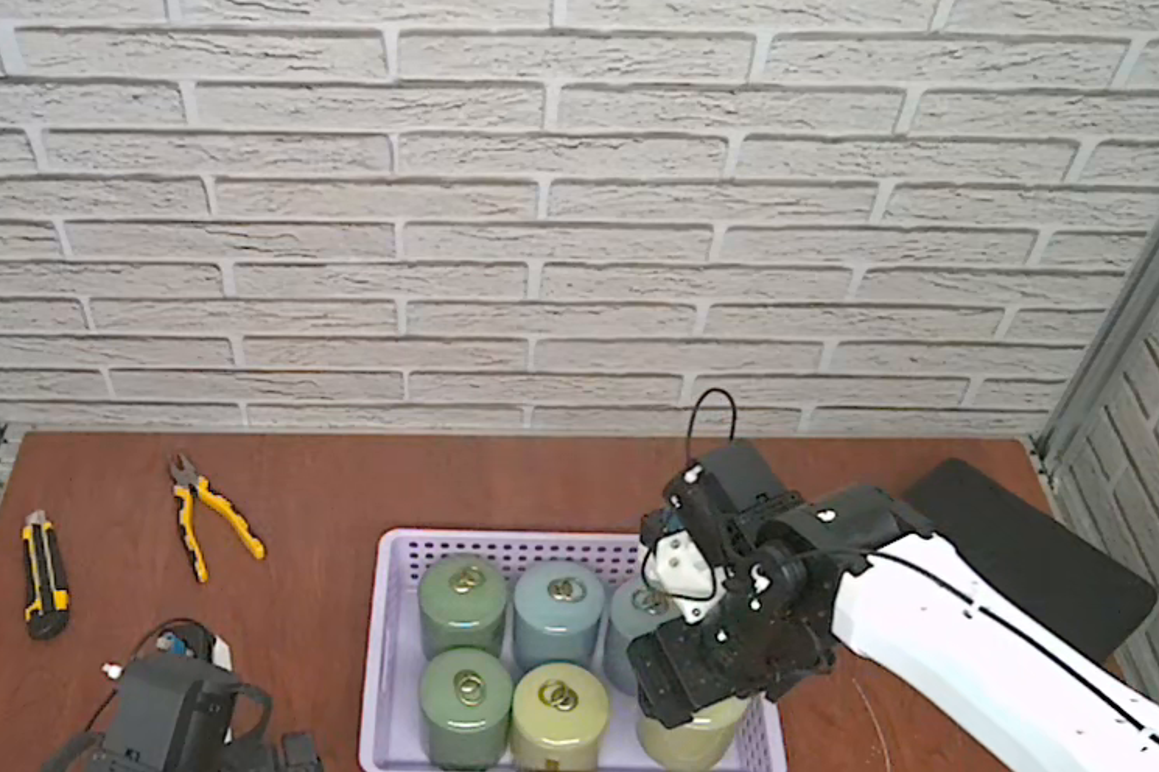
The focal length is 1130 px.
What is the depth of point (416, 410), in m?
1.243
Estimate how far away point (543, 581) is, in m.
0.993
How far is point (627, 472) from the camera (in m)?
1.211
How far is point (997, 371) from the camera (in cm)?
119.8
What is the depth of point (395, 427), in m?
1.257
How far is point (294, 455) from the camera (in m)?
1.217
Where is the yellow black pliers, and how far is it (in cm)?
(190, 486), 116.4 cm
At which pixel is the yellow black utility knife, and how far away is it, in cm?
(47, 606), 106.8 cm
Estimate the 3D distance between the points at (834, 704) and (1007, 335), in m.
0.448
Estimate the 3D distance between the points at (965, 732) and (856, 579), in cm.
9.2
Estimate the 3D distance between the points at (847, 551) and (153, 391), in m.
0.848
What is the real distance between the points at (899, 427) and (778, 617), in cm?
71.9
